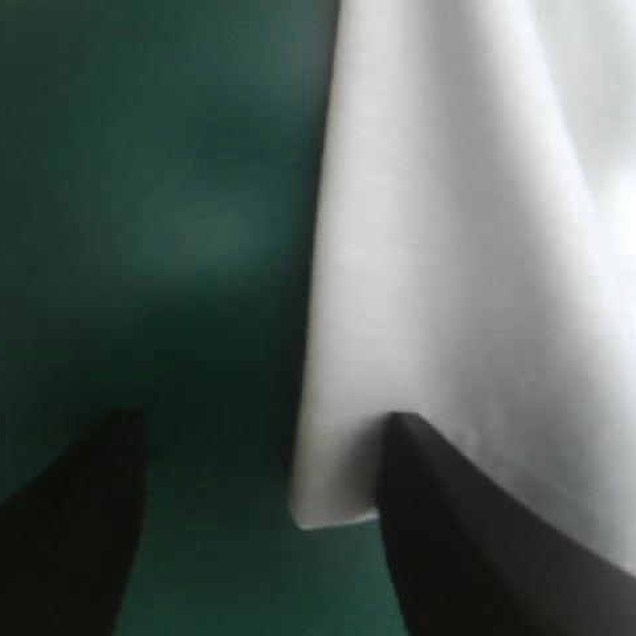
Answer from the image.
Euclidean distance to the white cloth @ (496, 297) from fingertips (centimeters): 5.1
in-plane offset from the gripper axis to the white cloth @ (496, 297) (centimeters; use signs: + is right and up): (4.1, 3.0)
